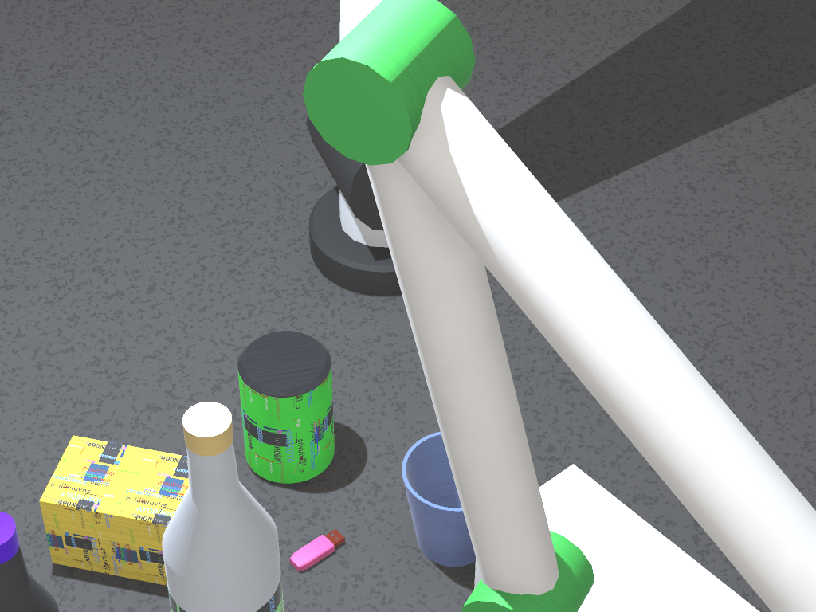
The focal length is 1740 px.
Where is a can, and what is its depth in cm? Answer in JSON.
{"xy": [287, 406], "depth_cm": 135.4}
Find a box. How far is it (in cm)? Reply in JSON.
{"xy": [112, 508], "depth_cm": 130.3}
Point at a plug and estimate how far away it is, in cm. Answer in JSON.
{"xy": [316, 550], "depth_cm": 136.0}
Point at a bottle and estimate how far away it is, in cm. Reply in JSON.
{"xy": [219, 528], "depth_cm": 109.8}
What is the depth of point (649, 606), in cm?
124.0
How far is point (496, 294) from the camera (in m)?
1.591
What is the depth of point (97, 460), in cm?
133.8
